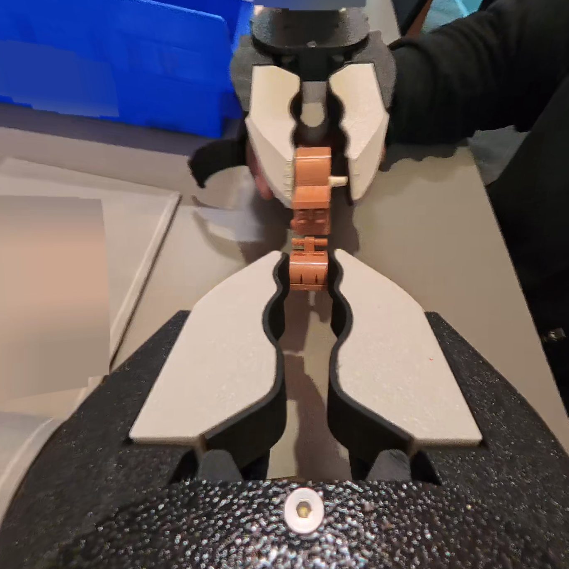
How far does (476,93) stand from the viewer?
0.338 m

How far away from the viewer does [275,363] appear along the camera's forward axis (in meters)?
0.078

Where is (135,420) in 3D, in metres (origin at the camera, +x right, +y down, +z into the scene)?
(-0.029, 0.027, 0.068)

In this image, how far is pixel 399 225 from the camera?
299 mm

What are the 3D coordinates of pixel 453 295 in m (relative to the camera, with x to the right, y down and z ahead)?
(0.140, 0.009, 0.265)

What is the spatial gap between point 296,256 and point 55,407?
14.6cm

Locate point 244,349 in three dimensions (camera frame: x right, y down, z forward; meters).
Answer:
(-0.009, 0.016, 0.083)

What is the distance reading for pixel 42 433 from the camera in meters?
0.147

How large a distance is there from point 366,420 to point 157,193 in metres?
0.254

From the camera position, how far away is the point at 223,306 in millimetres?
97

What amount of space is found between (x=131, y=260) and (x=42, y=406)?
97 mm

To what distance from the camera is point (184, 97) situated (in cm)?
28.4

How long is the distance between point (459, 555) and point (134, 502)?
0.049m

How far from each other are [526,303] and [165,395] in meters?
0.316

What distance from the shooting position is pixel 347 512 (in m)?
0.048

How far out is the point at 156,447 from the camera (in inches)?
2.50

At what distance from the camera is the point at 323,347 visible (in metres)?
0.223

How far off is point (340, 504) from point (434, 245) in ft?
0.929
